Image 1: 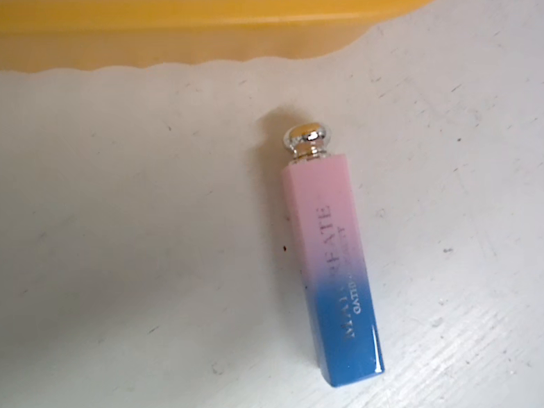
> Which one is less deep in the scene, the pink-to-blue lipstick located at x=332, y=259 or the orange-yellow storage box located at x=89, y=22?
The orange-yellow storage box
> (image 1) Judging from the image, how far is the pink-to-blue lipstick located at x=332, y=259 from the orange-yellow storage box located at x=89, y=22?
8.7 cm
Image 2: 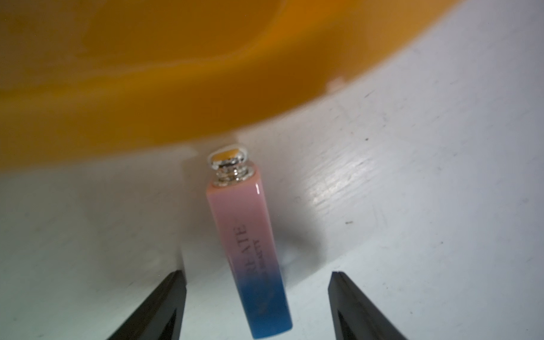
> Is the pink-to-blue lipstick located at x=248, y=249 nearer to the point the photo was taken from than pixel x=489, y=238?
Yep
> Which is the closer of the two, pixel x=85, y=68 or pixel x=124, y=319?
Pixel x=85, y=68
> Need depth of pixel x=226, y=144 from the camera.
8.4 cm
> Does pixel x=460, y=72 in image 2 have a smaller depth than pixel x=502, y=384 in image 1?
Yep
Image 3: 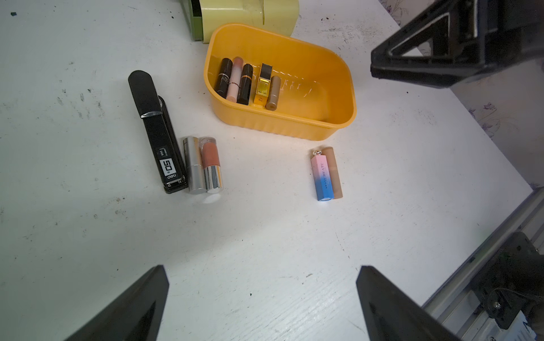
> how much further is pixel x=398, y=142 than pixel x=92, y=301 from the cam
20.5 cm
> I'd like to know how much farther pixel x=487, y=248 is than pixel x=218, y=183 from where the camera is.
10.0 cm
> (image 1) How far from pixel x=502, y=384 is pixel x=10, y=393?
17.7 cm
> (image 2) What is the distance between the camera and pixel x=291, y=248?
10.2 cm
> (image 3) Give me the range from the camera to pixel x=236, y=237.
26.0 cm
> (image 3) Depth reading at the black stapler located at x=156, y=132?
23.8 cm
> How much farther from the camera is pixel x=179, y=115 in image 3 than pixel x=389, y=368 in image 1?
13.7 cm
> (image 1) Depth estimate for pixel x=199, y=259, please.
16.1 cm
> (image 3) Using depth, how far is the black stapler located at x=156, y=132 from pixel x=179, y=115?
7.6 cm
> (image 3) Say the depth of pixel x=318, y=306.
25.4 cm
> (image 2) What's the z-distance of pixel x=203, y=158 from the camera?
8.4 cm
